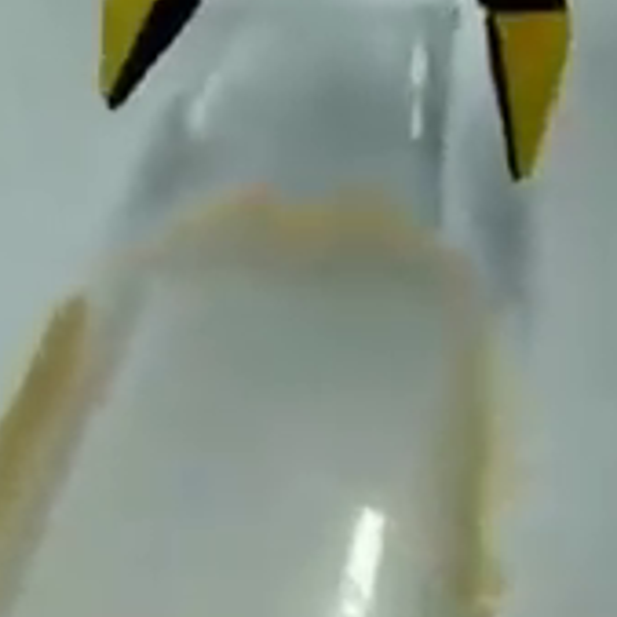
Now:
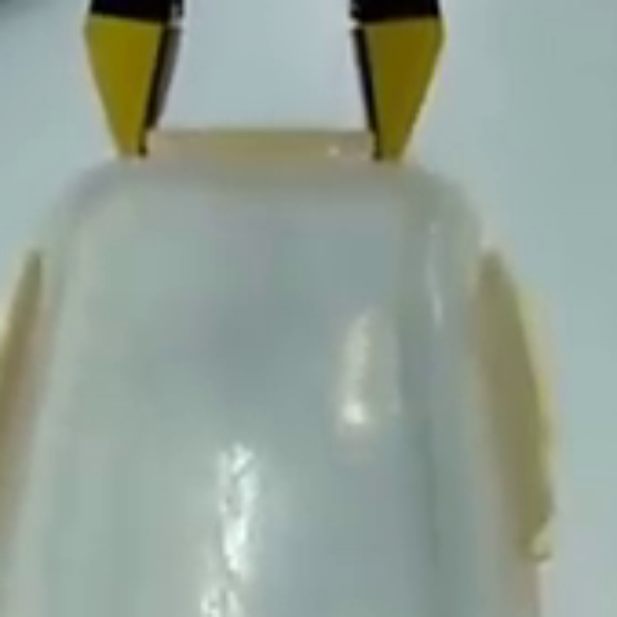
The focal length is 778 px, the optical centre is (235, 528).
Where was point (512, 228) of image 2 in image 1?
hidden
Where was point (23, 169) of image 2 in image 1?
out of view
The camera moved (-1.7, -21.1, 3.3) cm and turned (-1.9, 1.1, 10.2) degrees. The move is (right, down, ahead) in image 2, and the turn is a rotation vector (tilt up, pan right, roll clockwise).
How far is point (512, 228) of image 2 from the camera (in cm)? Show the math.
Match in image 1: hidden, so can't triangulate
Estimated depth ~ 31.4 cm
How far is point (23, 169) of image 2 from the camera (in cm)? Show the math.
Match in image 1: out of view, so can't triangulate
Estimated depth ~ 38.6 cm
